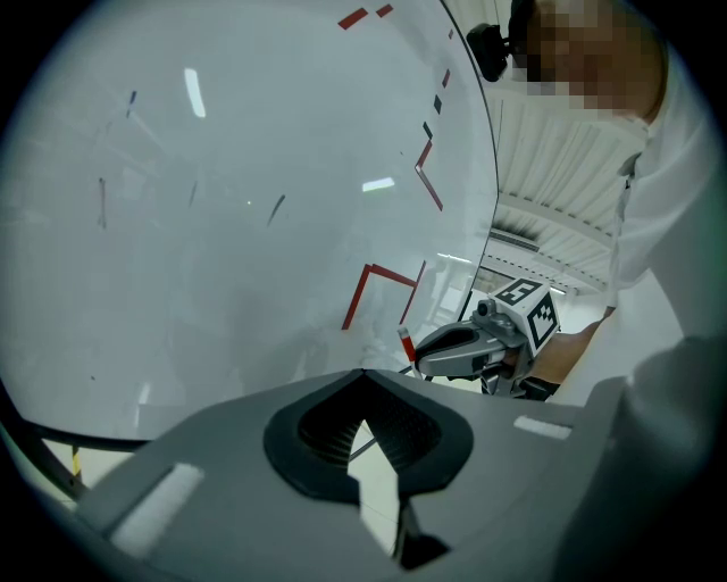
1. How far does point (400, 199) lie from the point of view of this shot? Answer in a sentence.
The estimated depth of point (400, 199) from the camera is 0.190 meters.
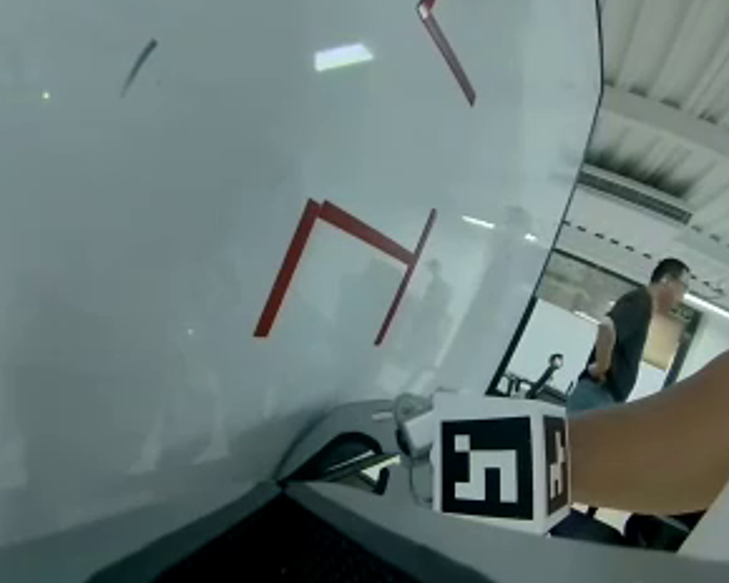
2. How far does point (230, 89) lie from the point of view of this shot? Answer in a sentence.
The estimated depth of point (230, 89) from the camera is 0.136 meters.
